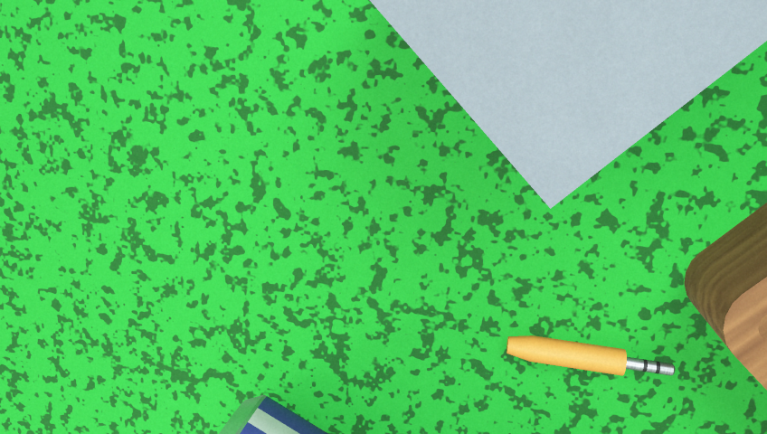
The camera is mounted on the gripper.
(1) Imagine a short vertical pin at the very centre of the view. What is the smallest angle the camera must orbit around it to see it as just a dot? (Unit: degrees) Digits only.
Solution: 18
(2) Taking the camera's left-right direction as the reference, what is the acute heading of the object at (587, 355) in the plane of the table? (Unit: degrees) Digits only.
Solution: 5
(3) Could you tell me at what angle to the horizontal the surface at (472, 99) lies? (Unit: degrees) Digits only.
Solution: 0
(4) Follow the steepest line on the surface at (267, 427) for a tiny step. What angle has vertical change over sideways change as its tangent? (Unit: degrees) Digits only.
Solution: 90
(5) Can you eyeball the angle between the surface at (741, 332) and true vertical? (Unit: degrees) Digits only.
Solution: 90
